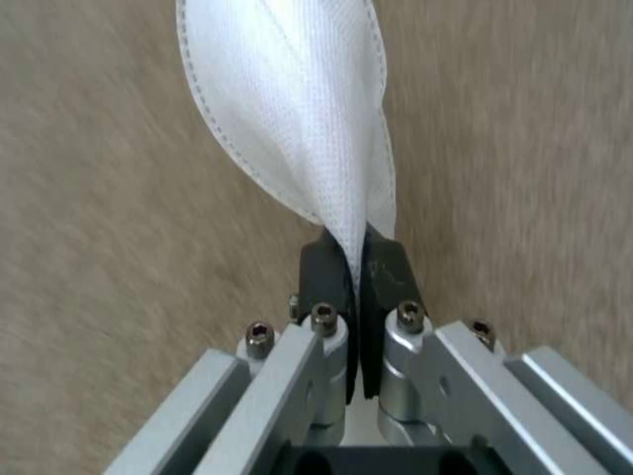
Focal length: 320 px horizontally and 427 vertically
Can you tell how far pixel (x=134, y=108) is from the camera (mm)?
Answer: Close to 195 mm.
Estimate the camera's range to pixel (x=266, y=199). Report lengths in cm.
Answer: It's roughly 17.5 cm from the lens.
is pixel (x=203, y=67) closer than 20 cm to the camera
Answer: Yes.
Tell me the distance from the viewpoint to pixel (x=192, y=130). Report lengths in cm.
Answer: I'd estimate 18.8 cm.
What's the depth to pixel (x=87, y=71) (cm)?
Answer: 20.4 cm or so.
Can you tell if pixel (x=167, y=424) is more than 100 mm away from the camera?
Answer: No.
